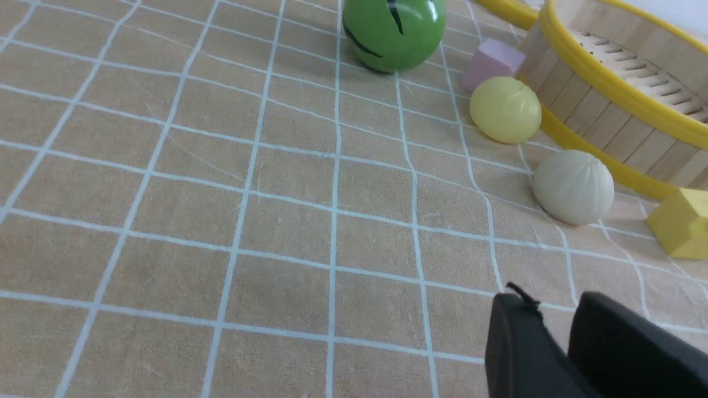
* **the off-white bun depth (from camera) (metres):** 0.33
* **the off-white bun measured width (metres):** 0.05
